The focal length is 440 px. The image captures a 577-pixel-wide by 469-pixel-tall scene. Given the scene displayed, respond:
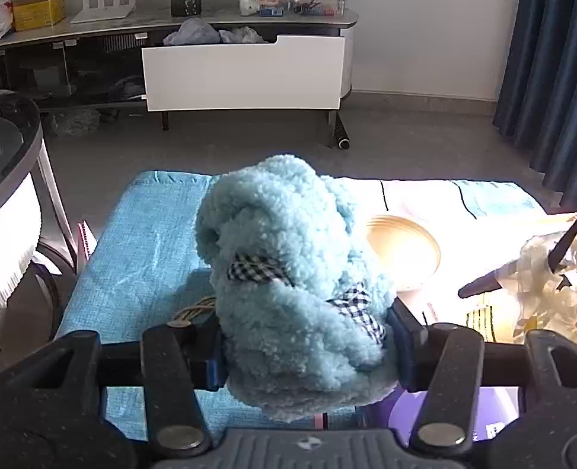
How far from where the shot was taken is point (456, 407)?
0.066 m

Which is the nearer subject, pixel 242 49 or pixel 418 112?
pixel 242 49

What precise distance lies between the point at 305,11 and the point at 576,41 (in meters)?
0.871

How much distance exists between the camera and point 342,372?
3.88 inches

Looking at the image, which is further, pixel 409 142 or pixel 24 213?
pixel 409 142

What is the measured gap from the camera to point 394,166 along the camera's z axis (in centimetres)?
138.0

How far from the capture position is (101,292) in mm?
411

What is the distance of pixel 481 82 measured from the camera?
164.9cm

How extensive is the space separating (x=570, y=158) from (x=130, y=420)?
1.360 metres

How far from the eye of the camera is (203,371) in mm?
94

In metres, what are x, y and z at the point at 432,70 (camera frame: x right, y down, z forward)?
(0.577, -0.657, 1.634)

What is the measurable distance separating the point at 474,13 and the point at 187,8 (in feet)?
3.550

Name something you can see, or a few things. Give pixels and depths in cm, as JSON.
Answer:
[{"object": "teal cloth", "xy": [136, 249], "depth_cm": 46.8}, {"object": "fluffy blue toy", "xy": [296, 273], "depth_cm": 10.3}]

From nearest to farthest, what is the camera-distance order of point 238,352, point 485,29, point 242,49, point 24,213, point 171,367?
point 171,367 < point 238,352 < point 24,213 < point 242,49 < point 485,29

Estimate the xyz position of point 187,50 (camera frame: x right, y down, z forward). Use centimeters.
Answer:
(-29.0, -51.1, 114.2)

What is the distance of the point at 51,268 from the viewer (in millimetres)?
960

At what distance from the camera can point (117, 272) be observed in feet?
1.425

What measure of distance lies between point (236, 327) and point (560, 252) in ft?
0.381
